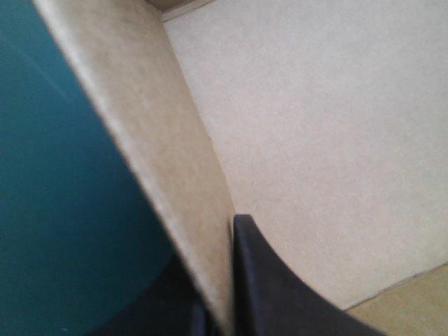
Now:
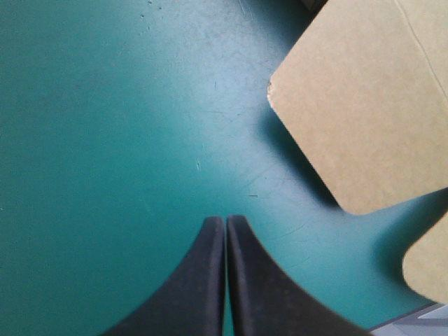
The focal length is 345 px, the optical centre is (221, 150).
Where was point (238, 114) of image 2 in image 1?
out of view
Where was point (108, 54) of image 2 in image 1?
out of view
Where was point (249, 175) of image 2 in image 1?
out of view
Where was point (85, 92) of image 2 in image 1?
out of view
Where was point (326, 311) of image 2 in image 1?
on the gripper
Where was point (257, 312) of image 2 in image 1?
on the gripper
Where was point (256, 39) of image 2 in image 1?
out of view
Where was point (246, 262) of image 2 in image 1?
on the gripper
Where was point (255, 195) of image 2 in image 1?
out of view
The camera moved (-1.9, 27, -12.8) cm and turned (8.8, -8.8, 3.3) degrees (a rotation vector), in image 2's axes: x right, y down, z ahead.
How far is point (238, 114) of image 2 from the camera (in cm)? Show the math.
Same point in image 1: out of view, so can't triangulate
Depth ≈ 28.6 cm
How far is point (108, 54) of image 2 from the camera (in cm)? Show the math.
Same point in image 1: out of view, so can't triangulate
Depth ≈ 29.4 cm
